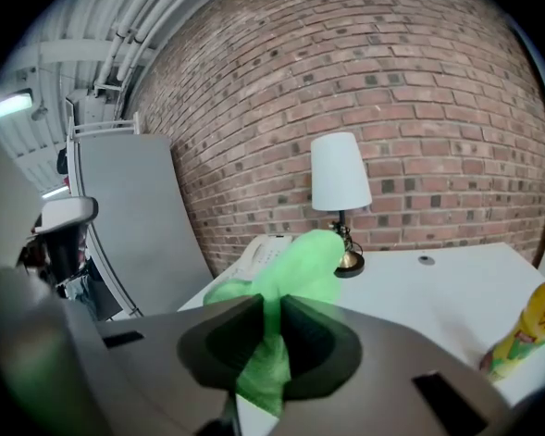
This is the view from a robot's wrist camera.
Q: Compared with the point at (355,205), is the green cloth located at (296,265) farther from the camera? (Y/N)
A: N
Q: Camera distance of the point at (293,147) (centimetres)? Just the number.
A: 46.5
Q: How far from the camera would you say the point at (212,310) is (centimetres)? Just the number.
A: 6.8
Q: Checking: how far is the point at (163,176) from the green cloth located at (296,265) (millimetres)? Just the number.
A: 868
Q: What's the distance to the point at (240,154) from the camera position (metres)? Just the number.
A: 0.566
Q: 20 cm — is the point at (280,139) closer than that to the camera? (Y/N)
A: N
